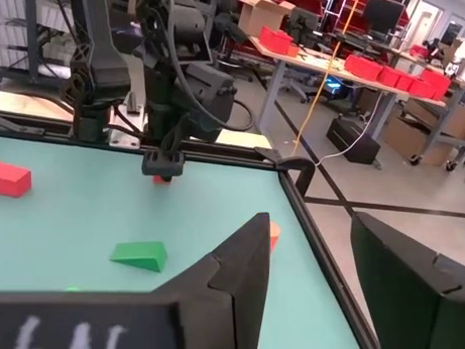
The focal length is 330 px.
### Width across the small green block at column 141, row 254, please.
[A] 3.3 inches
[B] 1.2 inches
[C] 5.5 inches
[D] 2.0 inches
[B] 1.2 inches

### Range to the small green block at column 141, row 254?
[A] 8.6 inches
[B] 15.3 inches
[B] 15.3 inches

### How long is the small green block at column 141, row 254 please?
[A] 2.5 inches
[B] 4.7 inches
[A] 2.5 inches

